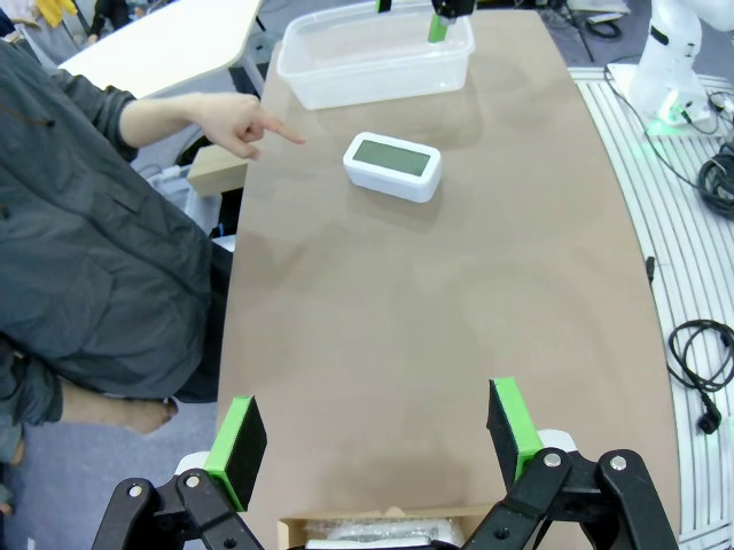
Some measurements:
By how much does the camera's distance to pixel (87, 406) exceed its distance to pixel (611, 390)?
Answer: roughly 9.8 cm
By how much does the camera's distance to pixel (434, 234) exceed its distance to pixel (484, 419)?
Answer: roughly 10.9 cm
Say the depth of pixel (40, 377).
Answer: roughly 44.4 cm
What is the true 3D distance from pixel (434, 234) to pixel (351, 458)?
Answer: roughly 31.6 cm
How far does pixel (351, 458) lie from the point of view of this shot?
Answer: roughly 47.1 cm
